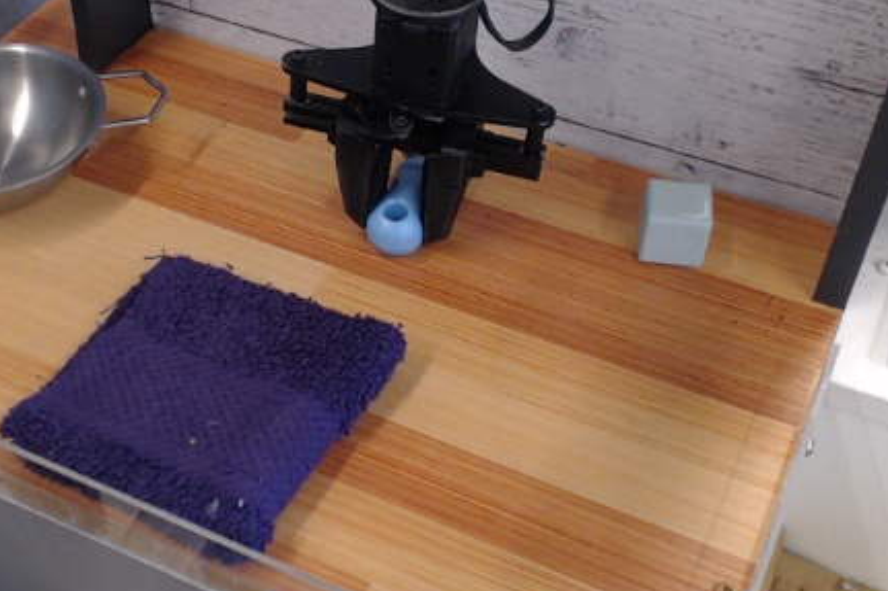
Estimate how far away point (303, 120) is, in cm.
47.7
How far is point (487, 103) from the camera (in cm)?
45.1
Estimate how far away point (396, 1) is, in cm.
41.4
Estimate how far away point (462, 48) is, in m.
0.446
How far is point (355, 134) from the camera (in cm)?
46.3
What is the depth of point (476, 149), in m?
0.460
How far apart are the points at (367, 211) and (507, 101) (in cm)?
7.3
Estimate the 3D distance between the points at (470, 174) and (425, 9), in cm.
7.3
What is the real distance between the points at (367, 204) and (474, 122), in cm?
5.6
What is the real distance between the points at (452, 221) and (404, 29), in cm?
8.5
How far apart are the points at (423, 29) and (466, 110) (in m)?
0.038
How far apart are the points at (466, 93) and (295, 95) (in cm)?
6.6
